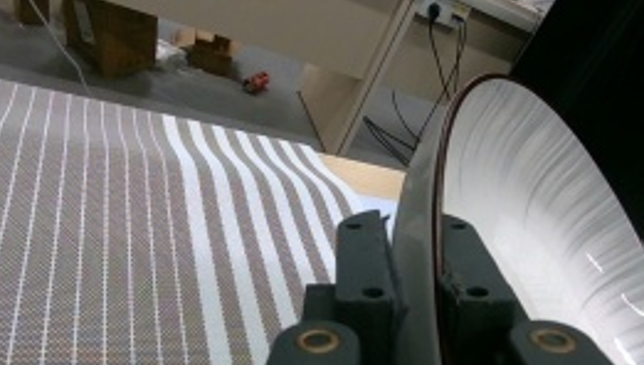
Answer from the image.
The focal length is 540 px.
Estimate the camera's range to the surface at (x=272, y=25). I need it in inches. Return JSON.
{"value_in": 65.3}
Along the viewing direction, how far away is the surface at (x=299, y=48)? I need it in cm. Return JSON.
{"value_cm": 172.6}
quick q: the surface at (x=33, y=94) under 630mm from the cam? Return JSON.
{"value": true}
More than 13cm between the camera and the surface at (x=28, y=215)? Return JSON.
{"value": true}
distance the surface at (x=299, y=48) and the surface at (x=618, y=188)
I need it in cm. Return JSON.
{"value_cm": 103.5}
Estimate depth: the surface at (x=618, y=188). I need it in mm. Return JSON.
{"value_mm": 1436}
